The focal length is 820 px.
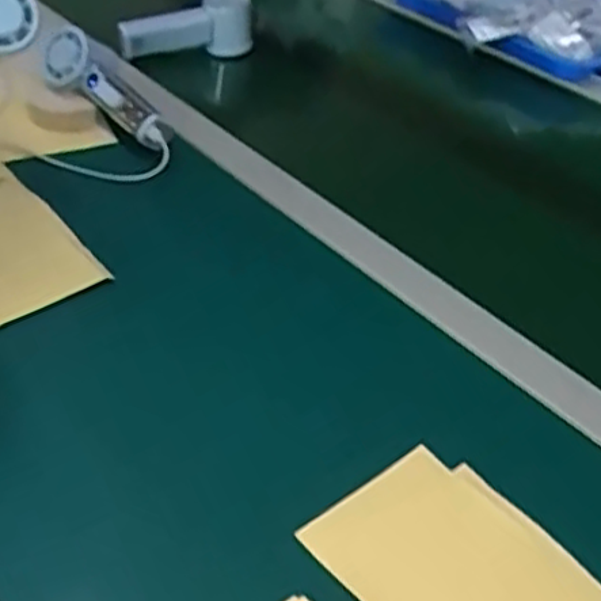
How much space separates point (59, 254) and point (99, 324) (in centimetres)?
7.0

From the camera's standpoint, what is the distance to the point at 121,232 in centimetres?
70.1

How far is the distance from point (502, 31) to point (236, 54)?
304 millimetres

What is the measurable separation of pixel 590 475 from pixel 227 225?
33.4 cm

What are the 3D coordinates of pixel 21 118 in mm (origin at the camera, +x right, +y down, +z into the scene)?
(-274, -179, 781)

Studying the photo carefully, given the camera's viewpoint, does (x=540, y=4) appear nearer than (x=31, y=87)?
No

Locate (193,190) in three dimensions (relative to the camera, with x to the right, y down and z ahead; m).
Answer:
(-0.093, -0.095, 0.700)

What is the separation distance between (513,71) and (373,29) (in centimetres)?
29.5

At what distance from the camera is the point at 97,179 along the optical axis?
72.9 centimetres

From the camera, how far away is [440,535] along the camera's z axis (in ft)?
1.559

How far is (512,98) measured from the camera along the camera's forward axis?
99.1 centimetres

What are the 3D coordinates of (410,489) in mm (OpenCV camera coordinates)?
(64, 111, 495)

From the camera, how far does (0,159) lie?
724mm

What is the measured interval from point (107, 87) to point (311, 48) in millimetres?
625

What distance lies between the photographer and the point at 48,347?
2.135 feet

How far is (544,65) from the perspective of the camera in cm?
95.9

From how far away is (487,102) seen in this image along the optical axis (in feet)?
3.271

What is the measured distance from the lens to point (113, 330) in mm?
675

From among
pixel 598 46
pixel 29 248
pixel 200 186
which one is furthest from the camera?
pixel 598 46

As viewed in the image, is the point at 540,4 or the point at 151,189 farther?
the point at 540,4

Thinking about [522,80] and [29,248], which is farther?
[522,80]

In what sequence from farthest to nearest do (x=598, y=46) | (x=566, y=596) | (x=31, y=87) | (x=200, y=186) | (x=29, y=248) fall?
(x=598, y=46) → (x=31, y=87) → (x=200, y=186) → (x=29, y=248) → (x=566, y=596)

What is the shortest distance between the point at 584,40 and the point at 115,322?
62.8 centimetres
